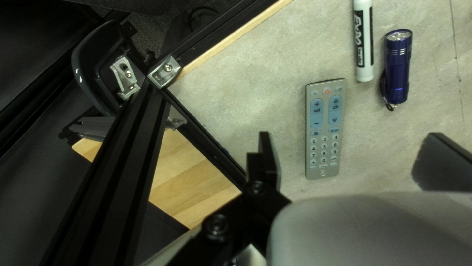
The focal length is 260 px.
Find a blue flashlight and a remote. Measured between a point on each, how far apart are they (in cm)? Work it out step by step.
Blue flashlight: at (397, 66), depth ≈ 29.4 cm
Remote: at (325, 128), depth ≈ 33.5 cm
Gap in the image plane ≈ 9.6 cm
Depth gap = 33.5 − 29.4 = 4.1 cm
Distance = √(gap in the image plane² + depth gap²) = √(9.6² + 4.1²) = 10.4 cm
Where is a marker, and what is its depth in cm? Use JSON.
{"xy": [364, 41], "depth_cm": 27.8}
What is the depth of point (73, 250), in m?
0.13
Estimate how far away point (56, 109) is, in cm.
73.1
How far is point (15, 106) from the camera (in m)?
0.62
